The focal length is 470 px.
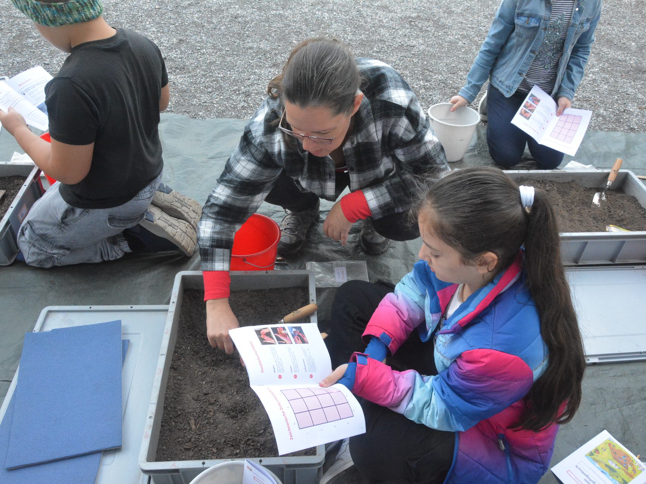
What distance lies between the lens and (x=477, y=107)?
126 inches

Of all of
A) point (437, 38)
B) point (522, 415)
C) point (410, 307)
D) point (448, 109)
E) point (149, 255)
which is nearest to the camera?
point (522, 415)

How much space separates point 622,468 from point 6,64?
13.0 ft

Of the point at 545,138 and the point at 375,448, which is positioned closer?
the point at 375,448

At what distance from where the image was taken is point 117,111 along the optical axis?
4.91 feet

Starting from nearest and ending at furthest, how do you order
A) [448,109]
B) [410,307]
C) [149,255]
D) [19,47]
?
[410,307]
[149,255]
[448,109]
[19,47]

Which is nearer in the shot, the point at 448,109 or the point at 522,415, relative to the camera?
the point at 522,415

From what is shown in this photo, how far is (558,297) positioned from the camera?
108cm

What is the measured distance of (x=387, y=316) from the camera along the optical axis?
4.67 feet

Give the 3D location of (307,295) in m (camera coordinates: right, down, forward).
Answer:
(-0.06, 0.19, 1.68)

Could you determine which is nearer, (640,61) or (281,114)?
(281,114)

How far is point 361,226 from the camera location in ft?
7.43

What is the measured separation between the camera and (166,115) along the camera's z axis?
2.74m

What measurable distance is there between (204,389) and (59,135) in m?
0.89

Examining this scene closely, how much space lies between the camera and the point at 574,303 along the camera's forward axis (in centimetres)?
191

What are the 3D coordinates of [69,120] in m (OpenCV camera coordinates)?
(-0.76, -0.36, 1.40)

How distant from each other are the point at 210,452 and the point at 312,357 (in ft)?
1.28

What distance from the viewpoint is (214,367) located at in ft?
4.96

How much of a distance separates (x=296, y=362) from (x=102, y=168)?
38.2 inches

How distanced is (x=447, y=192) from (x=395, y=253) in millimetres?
1047

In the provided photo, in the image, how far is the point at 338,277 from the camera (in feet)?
6.41

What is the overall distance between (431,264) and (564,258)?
3.89 feet

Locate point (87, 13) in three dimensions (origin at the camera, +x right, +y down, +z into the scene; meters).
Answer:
(-0.67, -0.66, 1.35)
